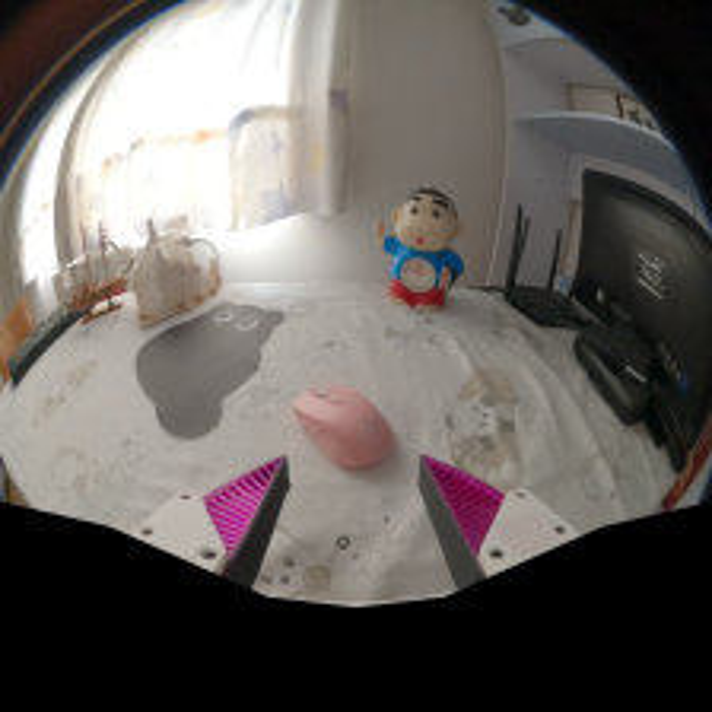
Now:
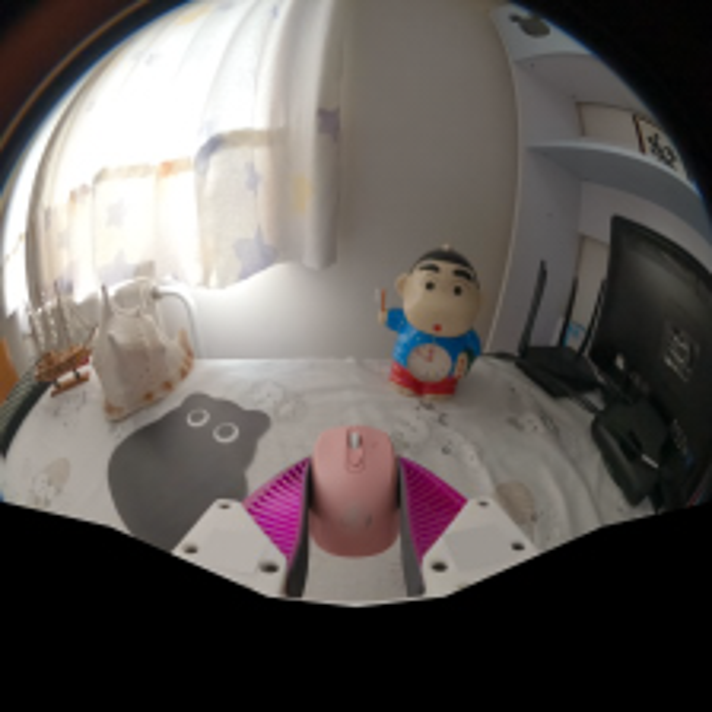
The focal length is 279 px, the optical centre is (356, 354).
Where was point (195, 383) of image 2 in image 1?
[222, 297]
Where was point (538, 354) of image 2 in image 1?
[525, 291]
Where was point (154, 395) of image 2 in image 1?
[185, 306]
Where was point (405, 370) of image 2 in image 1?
[399, 283]
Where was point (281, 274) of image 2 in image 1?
[299, 223]
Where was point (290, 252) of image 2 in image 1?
[307, 205]
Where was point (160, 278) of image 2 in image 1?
[192, 227]
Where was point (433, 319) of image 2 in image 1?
[417, 234]
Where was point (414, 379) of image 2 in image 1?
[407, 291]
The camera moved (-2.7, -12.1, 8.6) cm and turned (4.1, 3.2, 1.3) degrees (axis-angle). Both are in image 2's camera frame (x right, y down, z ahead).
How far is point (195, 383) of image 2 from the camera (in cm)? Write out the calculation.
Same point in image 1: (222, 297)
Lens distortion: too large to triangulate
Depth ≈ 41.5 cm
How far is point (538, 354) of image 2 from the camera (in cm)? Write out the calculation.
Same point in image 1: (525, 291)
Lens distortion: too large to triangulate
Depth ≈ 51.5 cm
